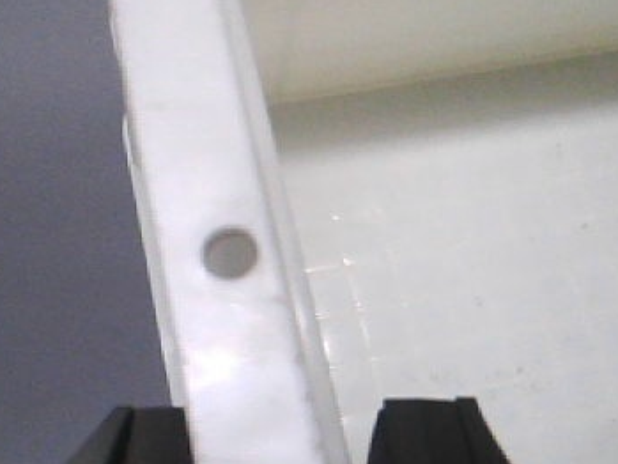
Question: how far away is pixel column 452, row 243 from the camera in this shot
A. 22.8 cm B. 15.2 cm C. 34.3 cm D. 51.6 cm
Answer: C.

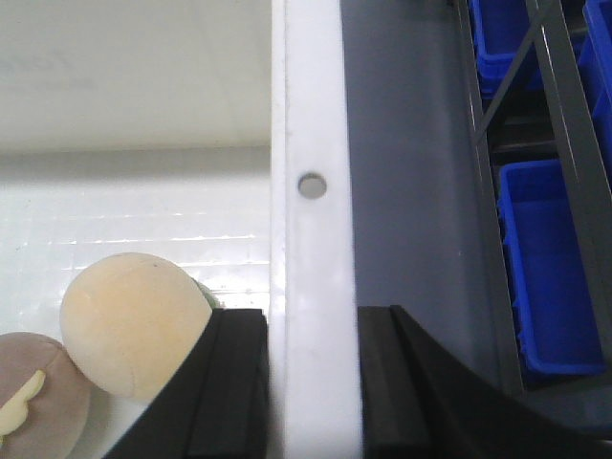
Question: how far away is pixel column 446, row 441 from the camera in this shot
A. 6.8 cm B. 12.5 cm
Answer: A.

